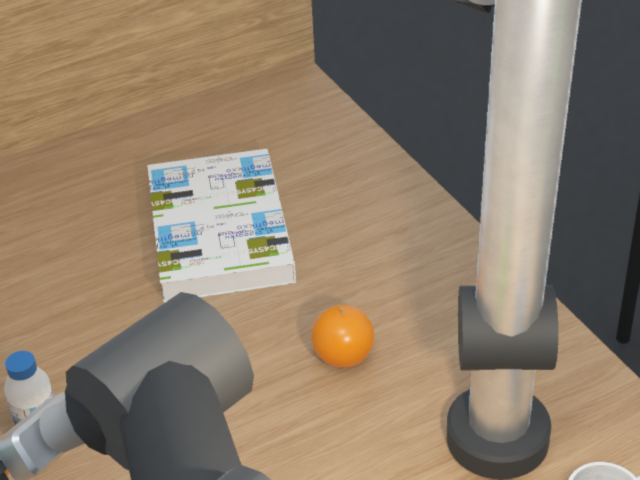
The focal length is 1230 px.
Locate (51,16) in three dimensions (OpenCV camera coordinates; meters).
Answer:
(-0.356, -0.296, 1.630)

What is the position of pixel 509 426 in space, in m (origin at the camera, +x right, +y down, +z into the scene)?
(0.191, 0.187, 1.235)

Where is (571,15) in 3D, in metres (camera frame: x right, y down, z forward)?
(0.184, -0.164, 0.899)

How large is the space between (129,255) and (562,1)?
2.647 feet

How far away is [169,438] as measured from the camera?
0.872m

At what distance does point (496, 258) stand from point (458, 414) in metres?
0.260

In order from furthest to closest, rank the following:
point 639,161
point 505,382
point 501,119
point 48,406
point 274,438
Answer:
1. point 639,161
2. point 274,438
3. point 505,382
4. point 48,406
5. point 501,119

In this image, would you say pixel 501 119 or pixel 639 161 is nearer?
pixel 501 119

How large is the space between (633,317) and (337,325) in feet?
4.205

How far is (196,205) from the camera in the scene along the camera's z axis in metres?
1.567

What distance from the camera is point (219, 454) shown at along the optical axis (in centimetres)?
86.2

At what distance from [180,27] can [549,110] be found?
35.10 inches

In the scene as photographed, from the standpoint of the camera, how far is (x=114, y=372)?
942 millimetres

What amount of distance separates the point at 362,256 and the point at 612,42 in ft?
6.790

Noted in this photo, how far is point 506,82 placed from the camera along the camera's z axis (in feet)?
3.096

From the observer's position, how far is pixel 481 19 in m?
3.493

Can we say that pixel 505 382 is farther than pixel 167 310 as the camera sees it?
Yes

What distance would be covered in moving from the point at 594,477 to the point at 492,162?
334 millimetres

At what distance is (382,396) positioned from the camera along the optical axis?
135.1cm

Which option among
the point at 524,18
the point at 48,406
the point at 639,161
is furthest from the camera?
the point at 639,161

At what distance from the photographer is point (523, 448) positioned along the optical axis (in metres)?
1.244

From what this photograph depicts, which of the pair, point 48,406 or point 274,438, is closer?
point 48,406

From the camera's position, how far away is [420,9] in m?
3.550
